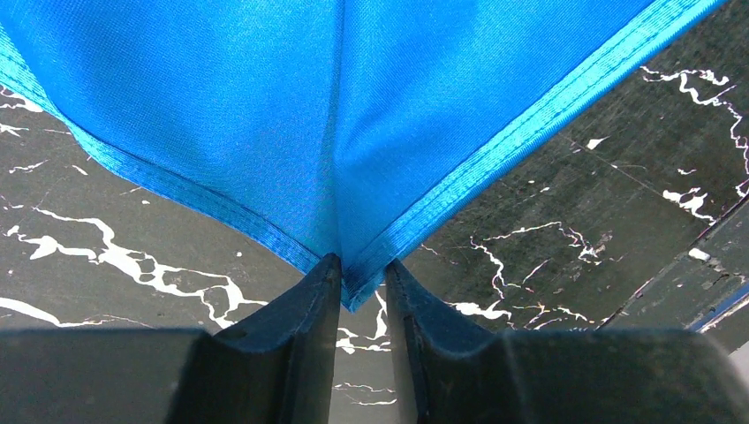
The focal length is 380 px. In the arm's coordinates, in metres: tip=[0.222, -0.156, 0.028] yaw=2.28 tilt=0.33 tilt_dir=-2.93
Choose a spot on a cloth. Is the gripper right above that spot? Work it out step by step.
Cloth: pixel (321, 118)
Spot straight below the gripper: (361, 260)
Error right in the picture ≈ -0.012 m
Error up in the picture ≈ 0.054 m
Picture right, in the arm's axes = (cos(yaw), sin(yaw)) = (cos(2.28), sin(2.28)) = (-0.651, 0.759)
Picture up, in the arm's axes = (-sin(yaw), cos(yaw)) = (-0.759, -0.651)
Move = error right × picture right + error up × picture up = -0.012 × (-0.651, 0.759) + 0.054 × (-0.759, -0.651) = (-0.033, -0.044) m
Target = tip + move = (0.222, -0.156) + (-0.033, -0.044) = (0.189, -0.200) m
Distance to move = √((-0.033)² + (-0.044)²) = 0.055 m
Lined up (within 0.02 m)? 0.055 ≥ 0.02, so no
